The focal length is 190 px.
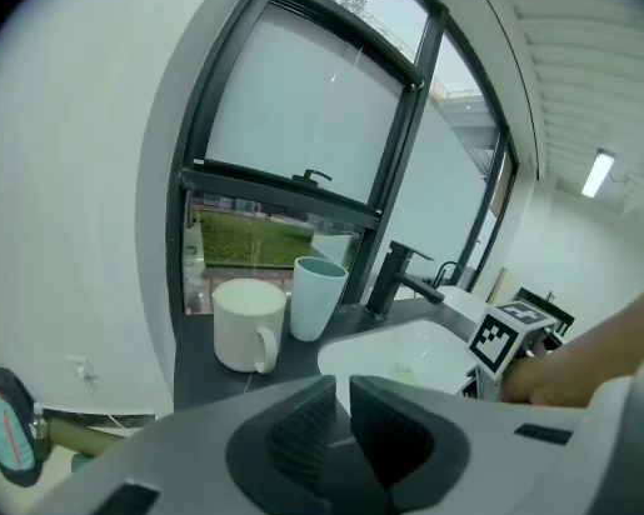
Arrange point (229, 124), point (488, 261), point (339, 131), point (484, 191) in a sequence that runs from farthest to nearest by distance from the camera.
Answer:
point (488, 261) > point (484, 191) > point (339, 131) > point (229, 124)

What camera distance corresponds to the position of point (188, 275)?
0.742 m

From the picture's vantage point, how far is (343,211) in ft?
2.961

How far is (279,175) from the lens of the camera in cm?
77.0

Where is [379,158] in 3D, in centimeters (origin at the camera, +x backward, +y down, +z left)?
(-98.6, -57.0, -31.0)

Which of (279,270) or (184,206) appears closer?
(184,206)

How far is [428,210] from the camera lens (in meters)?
1.363

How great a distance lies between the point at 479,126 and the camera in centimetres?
136.0

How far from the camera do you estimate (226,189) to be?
630 millimetres

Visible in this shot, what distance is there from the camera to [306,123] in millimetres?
753

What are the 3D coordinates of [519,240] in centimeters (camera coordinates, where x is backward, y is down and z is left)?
(-200.6, -36.8, -299.8)

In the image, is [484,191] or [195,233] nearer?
[195,233]

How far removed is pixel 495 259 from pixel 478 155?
5.761ft

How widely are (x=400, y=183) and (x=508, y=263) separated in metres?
2.696

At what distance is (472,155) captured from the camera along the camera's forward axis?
1.440 m

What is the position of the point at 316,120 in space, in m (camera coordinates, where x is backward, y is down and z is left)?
(-0.766, -0.614, 0.035)

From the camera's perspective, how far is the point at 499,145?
1632 mm

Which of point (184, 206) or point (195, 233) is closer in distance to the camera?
point (184, 206)

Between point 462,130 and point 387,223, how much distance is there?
1.240m

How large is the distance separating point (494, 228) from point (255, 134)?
10.873ft

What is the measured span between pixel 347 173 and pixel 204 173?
0.643m

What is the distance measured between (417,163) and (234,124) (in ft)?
3.589

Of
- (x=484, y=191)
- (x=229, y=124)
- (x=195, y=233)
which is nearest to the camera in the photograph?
(x=229, y=124)
